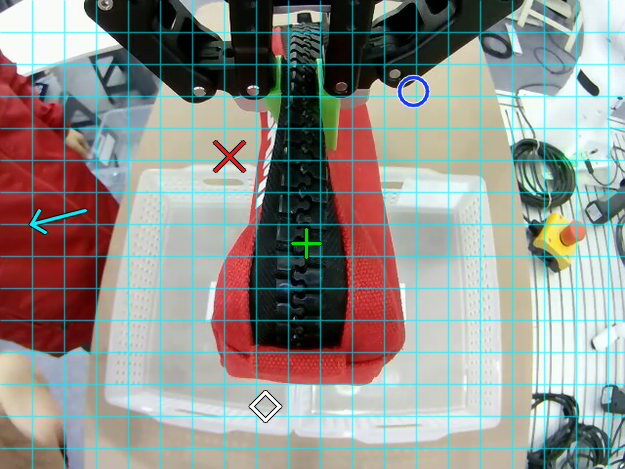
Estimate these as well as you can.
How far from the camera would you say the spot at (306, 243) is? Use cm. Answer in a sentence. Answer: The camera is 9.1 cm from the spot at (306, 243).
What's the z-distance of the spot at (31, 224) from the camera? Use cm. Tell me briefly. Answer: 38.9 cm or so.
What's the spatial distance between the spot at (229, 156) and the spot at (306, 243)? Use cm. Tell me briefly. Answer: approx 44.1 cm
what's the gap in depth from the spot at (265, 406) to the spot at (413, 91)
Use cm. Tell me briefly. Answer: Roughly 15.8 cm.
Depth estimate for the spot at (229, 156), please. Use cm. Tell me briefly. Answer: About 50.2 cm from the camera.
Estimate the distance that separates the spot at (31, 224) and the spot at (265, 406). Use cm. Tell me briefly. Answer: Just about 40.2 cm.
